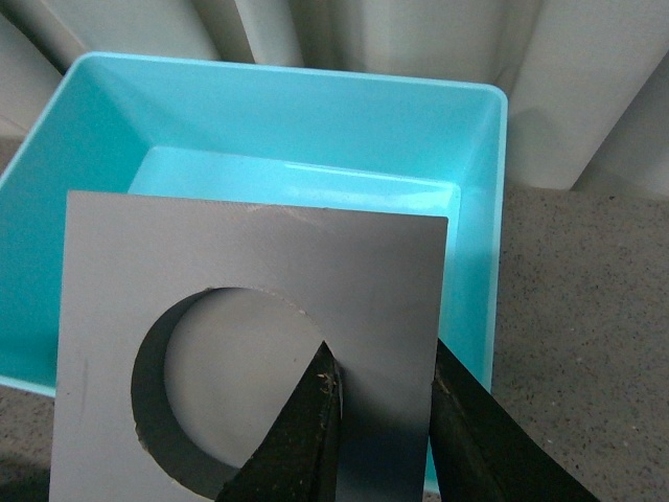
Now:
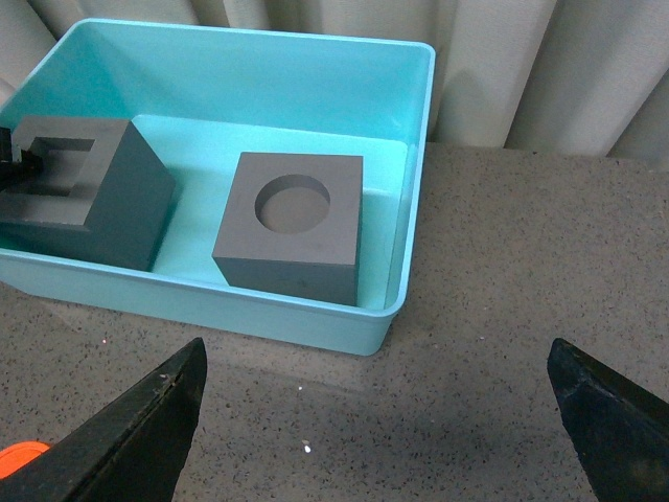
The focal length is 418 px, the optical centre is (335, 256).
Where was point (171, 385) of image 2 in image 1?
on the gripper
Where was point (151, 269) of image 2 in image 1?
hidden
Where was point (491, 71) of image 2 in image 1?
[572, 115]
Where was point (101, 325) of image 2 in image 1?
hidden
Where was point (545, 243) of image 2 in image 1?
[624, 319]
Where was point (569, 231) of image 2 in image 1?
[653, 304]
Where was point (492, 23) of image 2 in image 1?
[583, 65]
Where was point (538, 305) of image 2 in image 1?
[617, 402]
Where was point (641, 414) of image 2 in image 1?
on the gripper
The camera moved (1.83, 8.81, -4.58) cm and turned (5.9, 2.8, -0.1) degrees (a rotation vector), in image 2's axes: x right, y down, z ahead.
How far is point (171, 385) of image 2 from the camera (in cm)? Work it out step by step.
Match in image 1: it moves with the camera, so can't triangulate
Depth ≈ 8.0 cm
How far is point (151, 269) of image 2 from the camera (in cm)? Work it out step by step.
Match in image 1: hidden, so can't triangulate
Depth ≈ 35.0 cm
